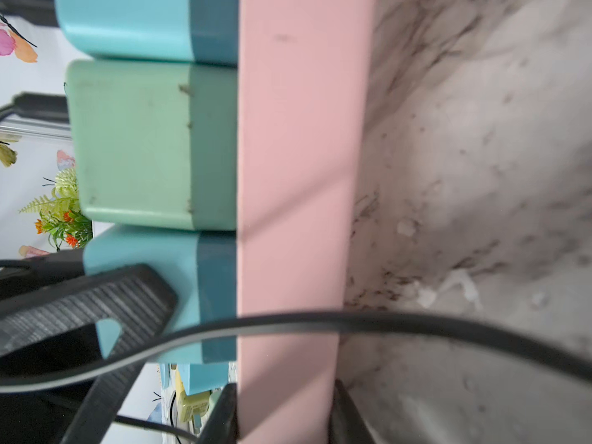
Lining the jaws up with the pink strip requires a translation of 0 cm right and 10 cm up.
